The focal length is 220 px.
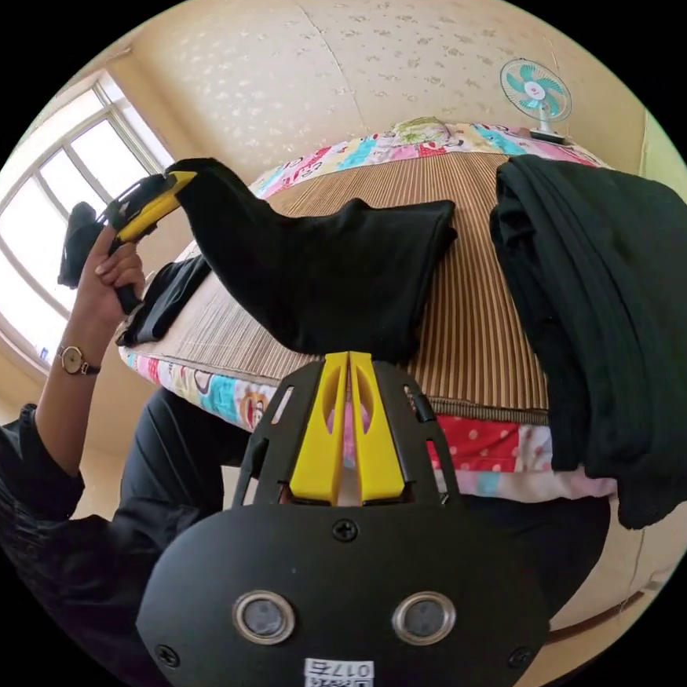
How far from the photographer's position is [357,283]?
1.069 feet

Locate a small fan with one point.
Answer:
(535, 89)

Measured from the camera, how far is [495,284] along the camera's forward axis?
0.887 feet

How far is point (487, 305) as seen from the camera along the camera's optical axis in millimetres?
259

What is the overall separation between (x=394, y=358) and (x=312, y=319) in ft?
0.439

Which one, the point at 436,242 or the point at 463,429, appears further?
the point at 436,242

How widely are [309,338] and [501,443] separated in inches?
10.87

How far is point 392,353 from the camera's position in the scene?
0.263 m

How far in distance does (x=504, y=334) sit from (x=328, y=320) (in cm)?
23.7

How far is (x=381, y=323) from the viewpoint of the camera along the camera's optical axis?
0.282 meters

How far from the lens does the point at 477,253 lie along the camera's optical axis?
1.018ft

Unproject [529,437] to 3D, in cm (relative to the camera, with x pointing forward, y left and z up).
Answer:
(17.1, -20.0, -9.6)

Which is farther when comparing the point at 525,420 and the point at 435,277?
the point at 435,277

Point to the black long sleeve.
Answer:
[338, 275]

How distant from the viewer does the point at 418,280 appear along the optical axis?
0.287 metres

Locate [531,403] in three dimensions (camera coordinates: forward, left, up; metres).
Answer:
(0.184, -0.207, -0.061)

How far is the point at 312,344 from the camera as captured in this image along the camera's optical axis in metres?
0.309

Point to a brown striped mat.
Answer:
(477, 313)

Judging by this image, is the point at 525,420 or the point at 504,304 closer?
the point at 525,420

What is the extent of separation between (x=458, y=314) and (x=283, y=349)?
26.4cm
